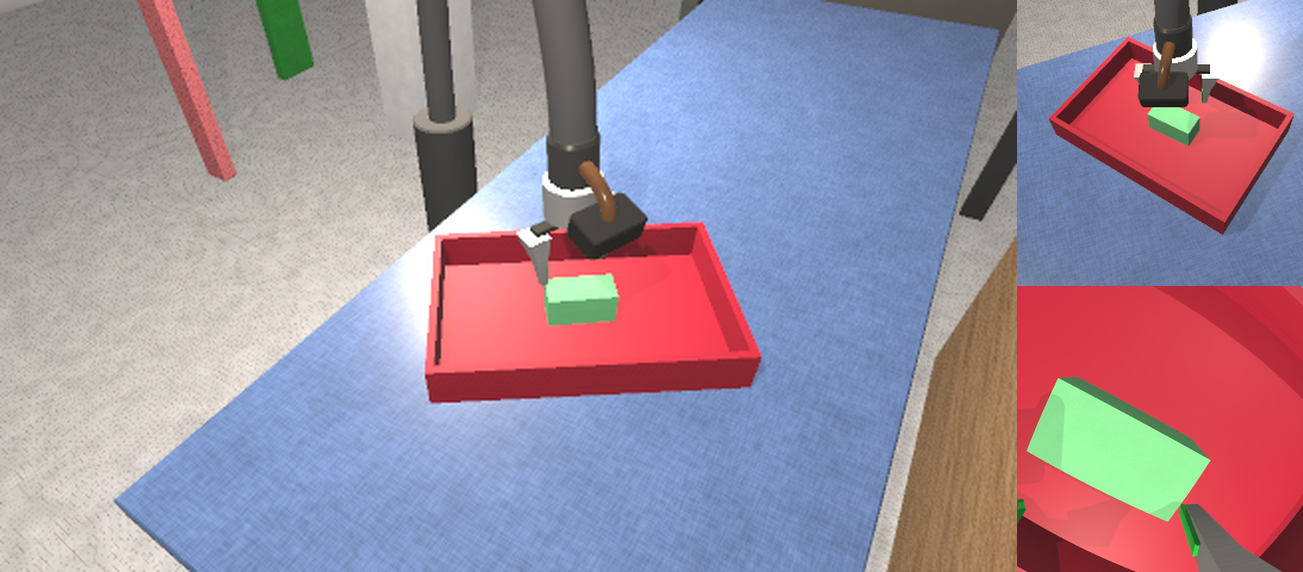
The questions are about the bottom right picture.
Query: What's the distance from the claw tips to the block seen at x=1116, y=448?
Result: That's about 1 in.
